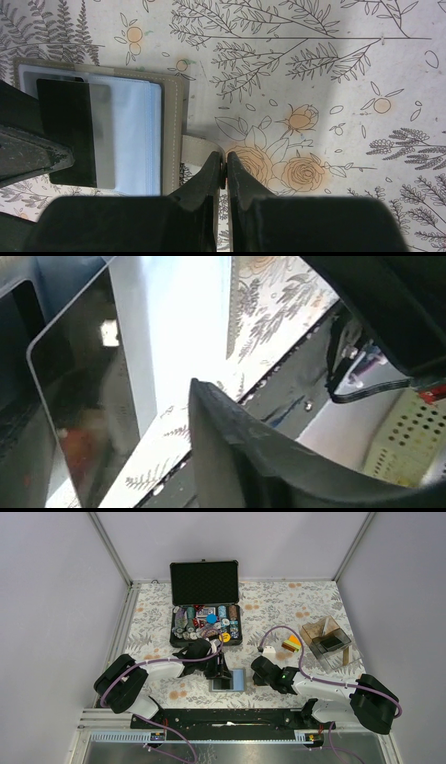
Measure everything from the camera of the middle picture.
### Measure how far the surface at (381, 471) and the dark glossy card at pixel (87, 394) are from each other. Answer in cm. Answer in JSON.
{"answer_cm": 76.1}

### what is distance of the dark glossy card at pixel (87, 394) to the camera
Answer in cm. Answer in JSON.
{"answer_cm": 14.7}

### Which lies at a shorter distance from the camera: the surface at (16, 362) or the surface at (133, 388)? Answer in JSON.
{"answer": "surface at (16, 362)"}

